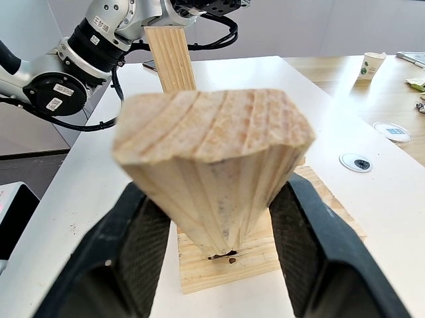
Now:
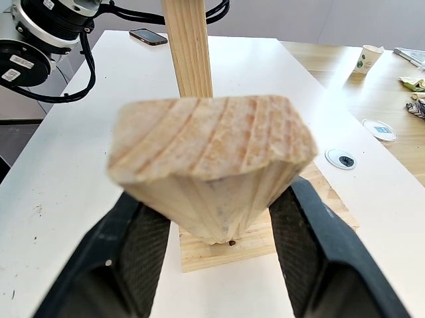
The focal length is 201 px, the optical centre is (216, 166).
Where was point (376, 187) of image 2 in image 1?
[395, 188]
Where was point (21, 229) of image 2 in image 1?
[57, 247]
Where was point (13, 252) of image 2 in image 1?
[50, 269]
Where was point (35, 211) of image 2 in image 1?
[69, 230]
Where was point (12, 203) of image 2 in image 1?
[47, 224]
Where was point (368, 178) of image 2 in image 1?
[386, 179]
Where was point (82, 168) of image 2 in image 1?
[109, 188]
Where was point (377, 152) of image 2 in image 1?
[392, 153]
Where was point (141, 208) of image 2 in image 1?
on the gripper
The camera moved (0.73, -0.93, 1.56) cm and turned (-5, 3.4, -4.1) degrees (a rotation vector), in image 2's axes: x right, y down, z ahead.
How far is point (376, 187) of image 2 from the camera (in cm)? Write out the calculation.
Match in image 1: (395, 188)
Lens distortion: small
Without the rotation = (395, 188) rotated by (5, -3.4, 4.1) degrees = (372, 181)
Parallax in y = 181 - 187 = -6 px, too small to triangulate
Estimated depth ≈ 35.2 cm
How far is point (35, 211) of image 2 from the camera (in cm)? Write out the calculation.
Match in image 1: (69, 230)
Lens distortion: small
Without the rotation = (69, 230) rotated by (5, -3.4, 4.1) degrees = (50, 202)
Parallax in x = 50 - 35 = 15 px
Pixels from centre = 50 - 216 = -166 px
Depth = (focal length * move right - pixels from centre * move ahead) / parallax = (201 * 0.73 - (-166) * 1.56) / 15 = (146.73 - (-258.96)) / 15 = 405.69 / 15 = 27.0 cm
